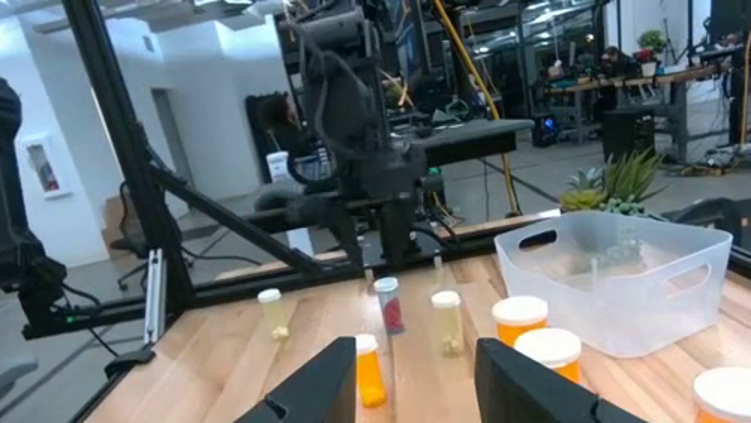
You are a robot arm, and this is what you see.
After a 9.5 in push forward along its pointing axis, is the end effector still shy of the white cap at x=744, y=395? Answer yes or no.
No.
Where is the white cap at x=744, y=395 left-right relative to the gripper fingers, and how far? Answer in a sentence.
For the fingers to line up with the white cap at x=744, y=395, the hand should shift 18.6 cm to the right.
